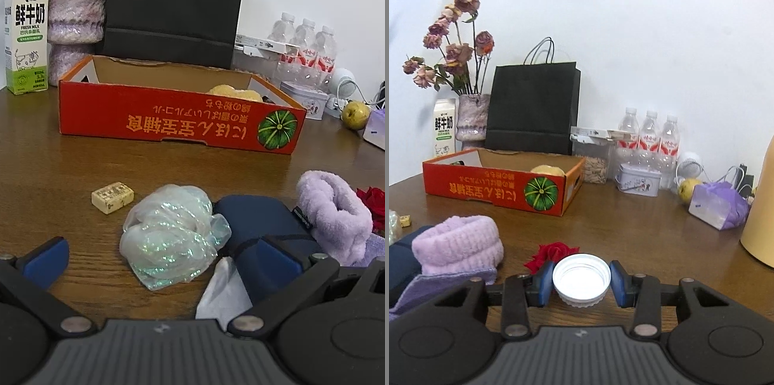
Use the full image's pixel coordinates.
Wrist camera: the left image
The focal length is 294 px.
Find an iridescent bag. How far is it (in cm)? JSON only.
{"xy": [172, 239], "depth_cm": 16.4}
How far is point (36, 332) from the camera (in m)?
0.05
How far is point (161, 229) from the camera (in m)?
0.17
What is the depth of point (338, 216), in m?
0.17
